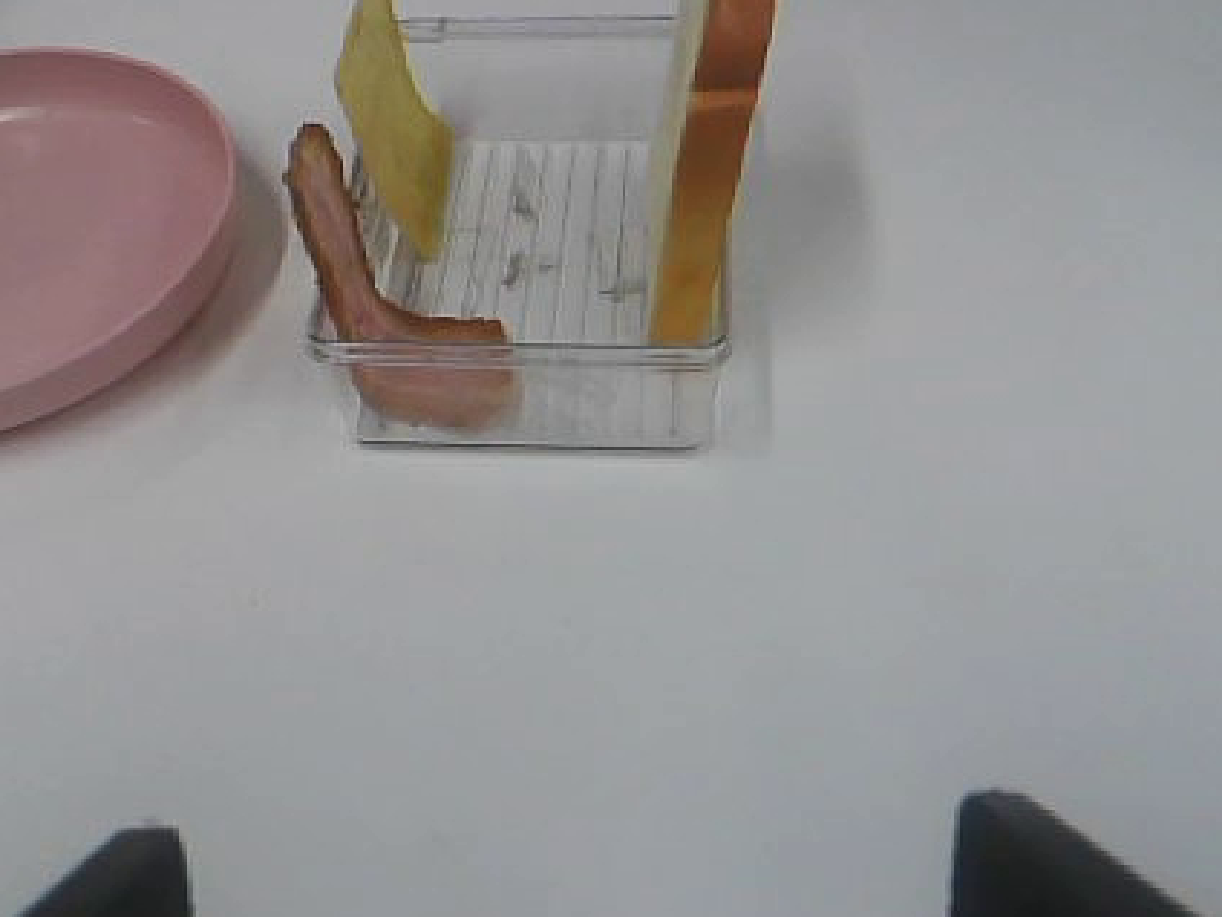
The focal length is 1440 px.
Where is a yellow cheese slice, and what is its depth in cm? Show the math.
Pixel: (404, 139)
Endpoints: (355, 14), (443, 239)
Size in pixels = √((443 − 355)² + (239 − 14)²) = 242 px
Real size ≈ 8.9 cm
Distance = focal length × real size / size in pixels = 1440 × 8.9 / 242 = 53.0 cm
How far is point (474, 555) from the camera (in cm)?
45.0
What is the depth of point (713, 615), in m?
0.429
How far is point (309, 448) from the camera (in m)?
0.484
